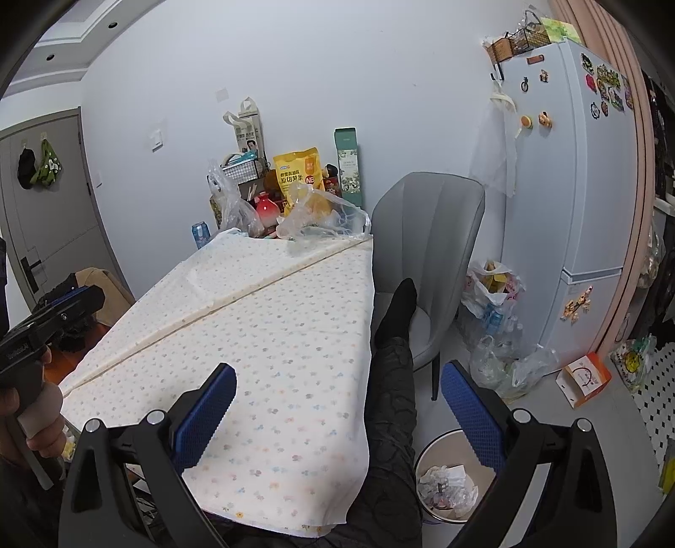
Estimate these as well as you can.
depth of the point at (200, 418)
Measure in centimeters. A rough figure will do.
Approx. 7 cm.
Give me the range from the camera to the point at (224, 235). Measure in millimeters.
Approx. 741 mm.
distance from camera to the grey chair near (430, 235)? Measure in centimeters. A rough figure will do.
Approx. 81 cm.
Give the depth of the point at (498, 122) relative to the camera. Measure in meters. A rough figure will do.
Approx. 0.83 m.
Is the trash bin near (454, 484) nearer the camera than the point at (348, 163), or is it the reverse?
The trash bin near (454, 484).
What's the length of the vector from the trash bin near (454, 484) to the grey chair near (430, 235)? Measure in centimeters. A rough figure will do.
Approx. 79 cm.
